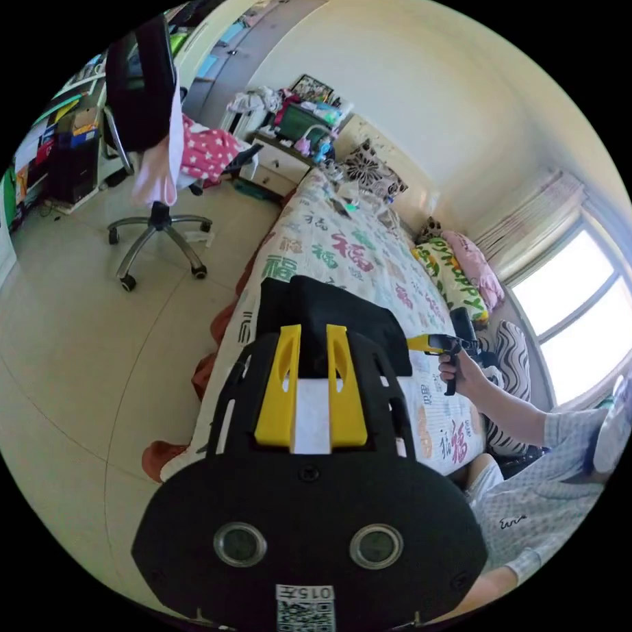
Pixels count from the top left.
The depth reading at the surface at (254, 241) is 1.182 metres.
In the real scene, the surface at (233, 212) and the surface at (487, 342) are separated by 2.167 metres, point to point.
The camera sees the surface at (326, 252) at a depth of 0.606 metres.
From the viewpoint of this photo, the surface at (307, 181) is 0.990 metres away.
